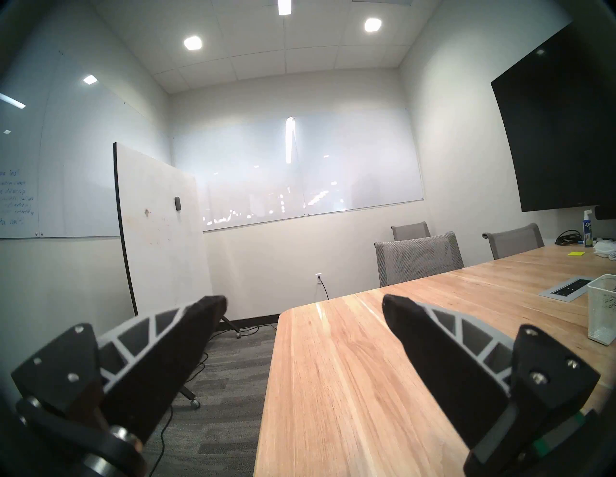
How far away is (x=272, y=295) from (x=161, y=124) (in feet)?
7.766

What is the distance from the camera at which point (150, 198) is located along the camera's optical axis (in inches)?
65.45

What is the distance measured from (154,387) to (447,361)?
9.2 cm

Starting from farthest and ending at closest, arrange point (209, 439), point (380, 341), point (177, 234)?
point (177, 234) → point (209, 439) → point (380, 341)

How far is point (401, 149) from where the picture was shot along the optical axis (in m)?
2.803

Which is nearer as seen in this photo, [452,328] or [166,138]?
[452,328]

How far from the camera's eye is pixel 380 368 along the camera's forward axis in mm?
437

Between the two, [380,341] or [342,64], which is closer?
[380,341]

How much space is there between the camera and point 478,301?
25.43 inches

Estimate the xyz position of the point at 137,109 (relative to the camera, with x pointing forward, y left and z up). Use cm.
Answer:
(195.8, 163.4, 122.5)

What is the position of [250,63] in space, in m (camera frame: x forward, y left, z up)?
(2.440, 0.643, 1.980)

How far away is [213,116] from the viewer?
2698mm

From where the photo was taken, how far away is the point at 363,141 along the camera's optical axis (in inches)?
109.52

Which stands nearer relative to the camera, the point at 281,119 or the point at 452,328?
the point at 452,328

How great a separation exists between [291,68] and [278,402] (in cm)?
325.7

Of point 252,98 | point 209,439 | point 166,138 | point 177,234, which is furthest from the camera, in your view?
point 252,98

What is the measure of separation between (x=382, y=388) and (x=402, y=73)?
3504 millimetres

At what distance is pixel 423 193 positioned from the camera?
2803 millimetres

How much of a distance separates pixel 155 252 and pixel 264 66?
7.790 ft

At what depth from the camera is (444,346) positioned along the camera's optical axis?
0.229 ft

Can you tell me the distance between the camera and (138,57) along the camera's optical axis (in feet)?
6.199

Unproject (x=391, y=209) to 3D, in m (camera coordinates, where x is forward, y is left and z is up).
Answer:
(2.787, -1.025, 0.331)

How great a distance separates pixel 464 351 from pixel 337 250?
8.899 feet
